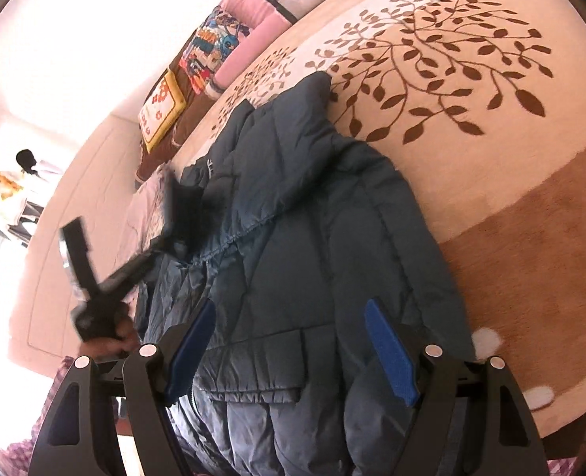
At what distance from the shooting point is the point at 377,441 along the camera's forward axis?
0.101 meters

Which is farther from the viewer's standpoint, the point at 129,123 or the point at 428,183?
the point at 129,123

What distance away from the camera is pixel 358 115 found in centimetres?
24.6

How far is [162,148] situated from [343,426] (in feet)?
4.236

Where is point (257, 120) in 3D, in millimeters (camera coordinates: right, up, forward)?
(-58, 194, 369)

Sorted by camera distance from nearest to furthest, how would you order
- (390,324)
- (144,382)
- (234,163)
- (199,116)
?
(144,382) < (390,324) < (234,163) < (199,116)

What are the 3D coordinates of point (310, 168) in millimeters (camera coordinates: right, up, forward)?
(16, 61, 208)

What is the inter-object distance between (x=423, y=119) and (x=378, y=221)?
0.386 ft

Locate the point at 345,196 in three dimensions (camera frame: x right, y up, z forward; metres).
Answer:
(0.043, 0.033, 0.193)

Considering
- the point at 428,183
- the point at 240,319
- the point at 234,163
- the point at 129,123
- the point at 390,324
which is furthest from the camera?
the point at 129,123

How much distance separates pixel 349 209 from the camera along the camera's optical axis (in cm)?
18.5

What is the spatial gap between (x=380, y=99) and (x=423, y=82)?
56mm

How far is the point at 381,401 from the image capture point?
0.113 metres

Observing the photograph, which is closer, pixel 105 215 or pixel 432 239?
pixel 432 239

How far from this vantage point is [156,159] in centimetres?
107.6

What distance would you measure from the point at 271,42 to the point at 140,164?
0.972 meters

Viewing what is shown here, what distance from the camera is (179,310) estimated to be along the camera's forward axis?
31.8cm

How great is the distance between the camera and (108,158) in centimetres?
119.0

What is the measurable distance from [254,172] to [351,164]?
125 millimetres

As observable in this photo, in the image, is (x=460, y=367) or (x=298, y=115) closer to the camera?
(x=460, y=367)

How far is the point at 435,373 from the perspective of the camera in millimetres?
58

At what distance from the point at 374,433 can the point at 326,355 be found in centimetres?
6.5

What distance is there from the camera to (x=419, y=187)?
170 mm
